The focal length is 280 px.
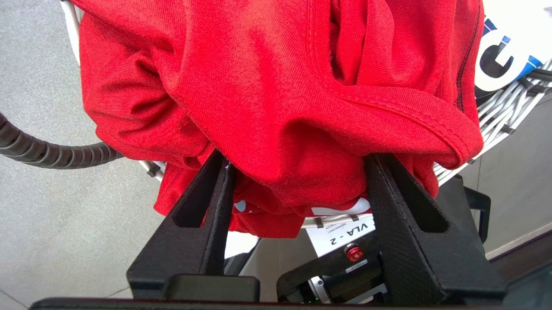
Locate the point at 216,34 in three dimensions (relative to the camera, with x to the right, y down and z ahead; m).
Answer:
(-0.018, -0.039, 0.087)

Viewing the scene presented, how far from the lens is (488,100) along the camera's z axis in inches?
10.43

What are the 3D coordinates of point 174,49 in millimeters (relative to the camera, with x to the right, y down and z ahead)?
(-33, -36, 92)

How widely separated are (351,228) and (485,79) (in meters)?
0.260

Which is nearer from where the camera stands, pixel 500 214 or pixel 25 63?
pixel 25 63

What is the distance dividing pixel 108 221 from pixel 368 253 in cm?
52.1

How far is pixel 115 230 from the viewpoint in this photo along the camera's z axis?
1.977 ft

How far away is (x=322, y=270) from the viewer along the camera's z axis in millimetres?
457

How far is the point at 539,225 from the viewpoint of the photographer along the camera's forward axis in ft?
3.548

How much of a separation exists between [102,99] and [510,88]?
1.072ft

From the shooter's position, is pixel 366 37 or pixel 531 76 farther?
pixel 531 76

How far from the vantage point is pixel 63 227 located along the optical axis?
1.862 ft

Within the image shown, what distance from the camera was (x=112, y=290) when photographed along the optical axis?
0.683m

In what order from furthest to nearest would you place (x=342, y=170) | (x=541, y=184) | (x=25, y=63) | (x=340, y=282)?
(x=541, y=184) → (x=340, y=282) → (x=25, y=63) → (x=342, y=170)

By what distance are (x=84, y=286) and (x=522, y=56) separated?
865mm

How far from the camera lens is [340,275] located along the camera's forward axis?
526 millimetres

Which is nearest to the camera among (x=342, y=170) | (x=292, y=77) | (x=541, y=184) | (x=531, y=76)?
(x=292, y=77)

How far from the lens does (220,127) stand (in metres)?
0.090

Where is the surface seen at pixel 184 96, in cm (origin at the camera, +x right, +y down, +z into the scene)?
(-2.8, -1.9, 8.7)

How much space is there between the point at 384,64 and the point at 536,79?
23.6 centimetres

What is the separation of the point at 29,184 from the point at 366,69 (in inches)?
24.87

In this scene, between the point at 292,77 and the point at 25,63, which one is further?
the point at 25,63

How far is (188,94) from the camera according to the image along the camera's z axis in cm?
8.7
